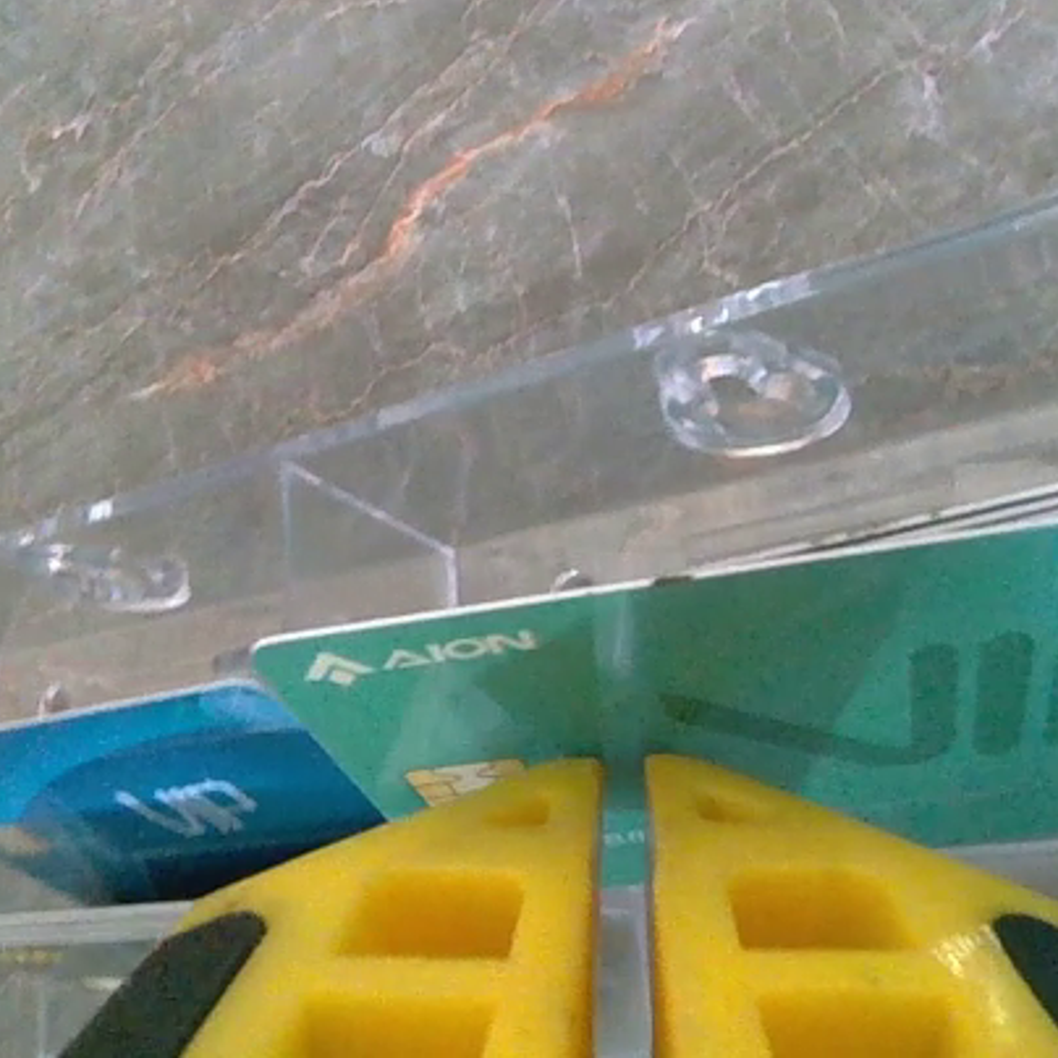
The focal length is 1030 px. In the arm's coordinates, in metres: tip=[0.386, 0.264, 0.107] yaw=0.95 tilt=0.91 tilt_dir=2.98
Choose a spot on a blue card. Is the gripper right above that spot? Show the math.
Blue card: at (168, 797)
Spot straight below the gripper: (893, 791)
Error right in the image ≈ -0.075 m
Error up in the image ≈ -0.001 m
Image right, in the arm's axes = (cos(yaw), sin(yaw)) = (cos(0.95), sin(0.95)) = (0.582, 0.813)
Image up, in the arm's axes = (-sin(yaw), cos(yaw)) = (-0.813, 0.582)
Move = error right × image right + error up × image up = -0.075 × (0.582, 0.813) + (-0.001) × (-0.813, 0.582) = (-0.043, -0.062) m
Goal = tip + move = (0.386, 0.264) + (-0.043, -0.062) = (0.343, 0.202) m
Distance to move = √((-0.043)² + (-0.062)²) = 0.075 m
Lined up (within 0.02 m)? 0.075 ≥ 0.02, so no
